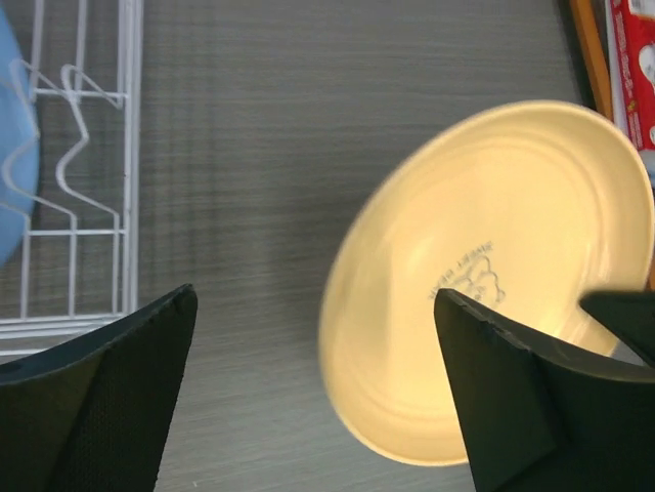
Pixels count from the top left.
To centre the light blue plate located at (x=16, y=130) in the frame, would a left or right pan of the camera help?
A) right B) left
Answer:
B
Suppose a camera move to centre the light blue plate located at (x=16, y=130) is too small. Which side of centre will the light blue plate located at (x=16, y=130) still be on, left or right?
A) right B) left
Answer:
B
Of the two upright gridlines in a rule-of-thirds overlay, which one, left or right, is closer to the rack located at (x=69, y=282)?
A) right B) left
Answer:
B
